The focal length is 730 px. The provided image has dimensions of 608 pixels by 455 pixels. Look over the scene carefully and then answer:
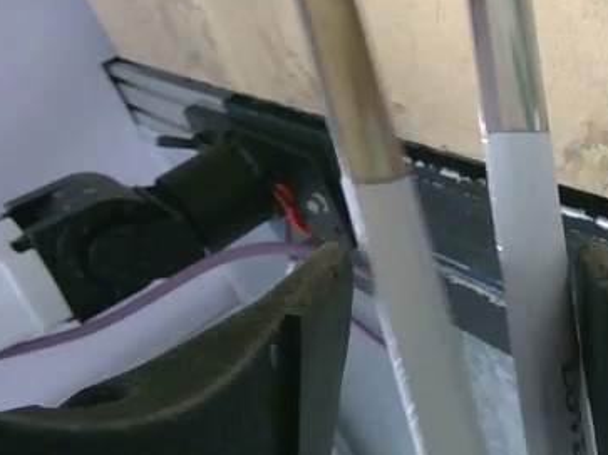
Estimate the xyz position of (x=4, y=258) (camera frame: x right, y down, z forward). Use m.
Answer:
(-0.152, 0.015, 0.424)

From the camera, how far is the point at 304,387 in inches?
4.30

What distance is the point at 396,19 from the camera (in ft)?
0.94

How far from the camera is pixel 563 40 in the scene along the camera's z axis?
214 millimetres

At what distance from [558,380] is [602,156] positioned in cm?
12.6

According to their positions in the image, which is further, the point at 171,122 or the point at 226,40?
the point at 171,122

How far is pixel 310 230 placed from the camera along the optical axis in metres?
0.48

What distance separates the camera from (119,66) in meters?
0.71

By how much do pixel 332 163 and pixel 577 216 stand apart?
18.1 centimetres

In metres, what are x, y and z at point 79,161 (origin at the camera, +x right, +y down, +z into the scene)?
(-0.207, -0.065, 0.751)

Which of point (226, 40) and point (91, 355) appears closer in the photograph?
point (226, 40)

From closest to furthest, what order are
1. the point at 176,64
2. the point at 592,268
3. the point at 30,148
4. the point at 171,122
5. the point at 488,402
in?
the point at 592,268 < the point at 488,402 < the point at 176,64 < the point at 171,122 < the point at 30,148

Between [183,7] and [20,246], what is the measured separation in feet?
0.57

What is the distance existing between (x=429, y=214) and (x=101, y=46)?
47.7 cm

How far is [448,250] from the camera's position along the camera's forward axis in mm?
359

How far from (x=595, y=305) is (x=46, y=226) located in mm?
356

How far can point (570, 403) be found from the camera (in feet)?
0.42

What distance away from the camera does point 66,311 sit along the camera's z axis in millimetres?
439

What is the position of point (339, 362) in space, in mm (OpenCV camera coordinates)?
(7, 25, 137)

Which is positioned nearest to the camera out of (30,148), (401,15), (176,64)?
(401,15)

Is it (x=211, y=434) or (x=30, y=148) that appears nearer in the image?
(x=211, y=434)

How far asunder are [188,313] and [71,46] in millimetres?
278

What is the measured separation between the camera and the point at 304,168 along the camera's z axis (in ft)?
1.43
